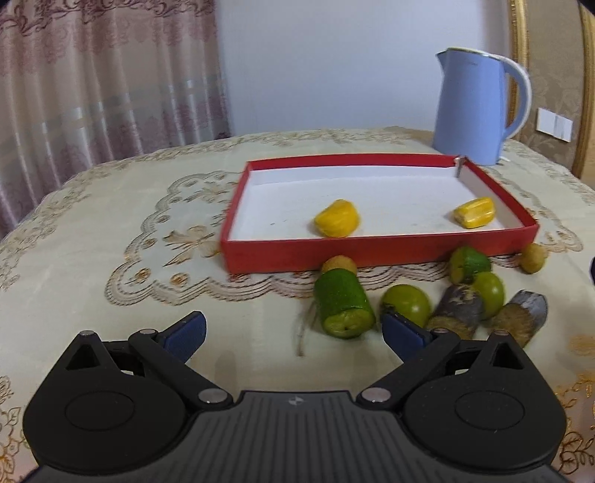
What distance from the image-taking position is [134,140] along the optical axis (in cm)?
80.7

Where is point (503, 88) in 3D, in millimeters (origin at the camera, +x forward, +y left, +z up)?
(355, -399, 303)

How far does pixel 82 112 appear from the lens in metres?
0.593

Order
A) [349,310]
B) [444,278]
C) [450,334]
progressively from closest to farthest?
[450,334] < [349,310] < [444,278]

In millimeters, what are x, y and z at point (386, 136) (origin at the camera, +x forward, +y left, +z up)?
(561, -203, 244)

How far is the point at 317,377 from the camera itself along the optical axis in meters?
0.149

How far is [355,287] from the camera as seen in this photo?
0.571 feet

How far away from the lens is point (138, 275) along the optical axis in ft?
0.758

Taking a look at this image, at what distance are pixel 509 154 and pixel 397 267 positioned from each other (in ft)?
1.899

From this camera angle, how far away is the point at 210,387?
6.4 centimetres

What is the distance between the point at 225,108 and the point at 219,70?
199 millimetres

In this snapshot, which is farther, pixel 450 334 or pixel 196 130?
pixel 196 130

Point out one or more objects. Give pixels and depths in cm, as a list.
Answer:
- cream embroidered cloth (112, 242): 27.9 cm
- blue kettle (478, 108): 38.6 cm
- red tray (372, 253): 21.2 cm
- green round fruit (407, 305): 15.8 cm
- thin twig (301, 347): 16.7 cm
- green cut cylinder (342, 304): 16.5 cm

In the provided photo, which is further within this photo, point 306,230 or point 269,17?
point 269,17

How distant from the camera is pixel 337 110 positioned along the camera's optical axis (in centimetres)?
108.5

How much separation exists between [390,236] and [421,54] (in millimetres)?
1046

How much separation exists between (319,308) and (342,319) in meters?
0.018

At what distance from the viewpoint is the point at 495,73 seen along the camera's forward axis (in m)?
0.337
